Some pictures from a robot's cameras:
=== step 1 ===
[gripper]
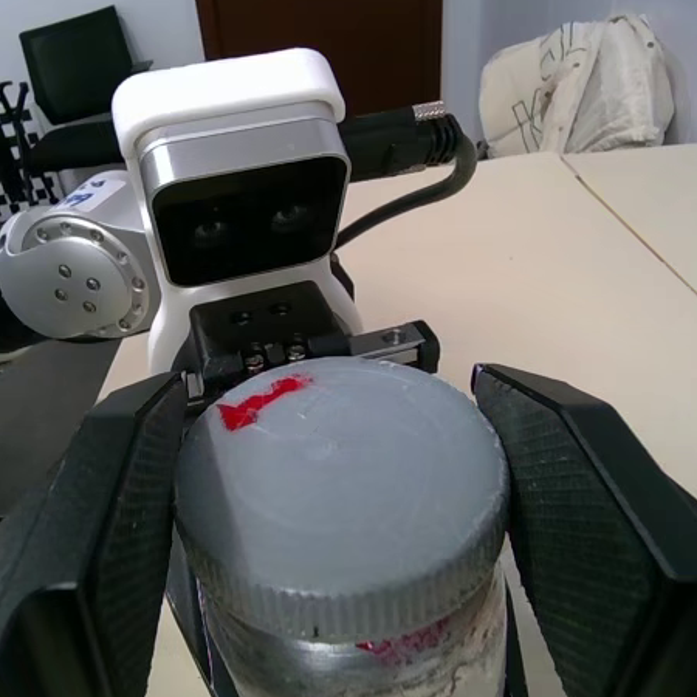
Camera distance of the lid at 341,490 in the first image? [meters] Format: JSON {"answer_m": 0.081}
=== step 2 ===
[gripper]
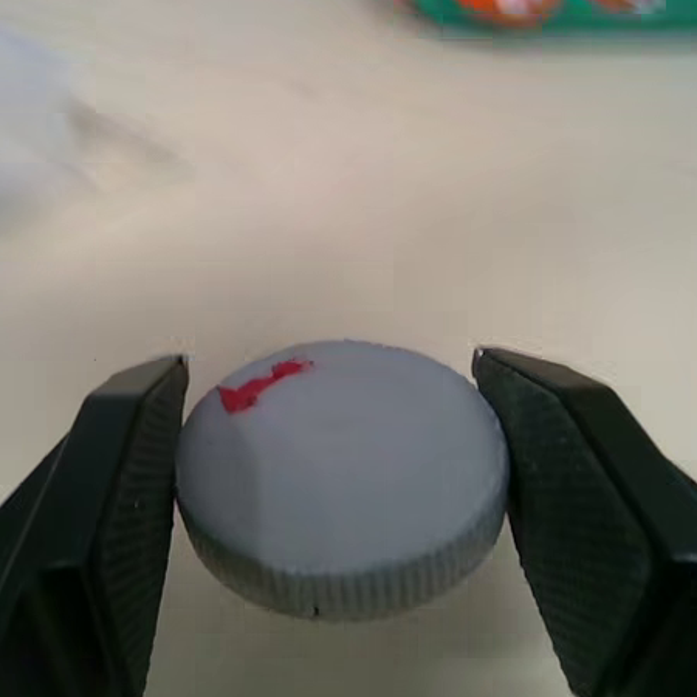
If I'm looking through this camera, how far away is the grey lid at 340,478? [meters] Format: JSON {"answer_m": 0.077}
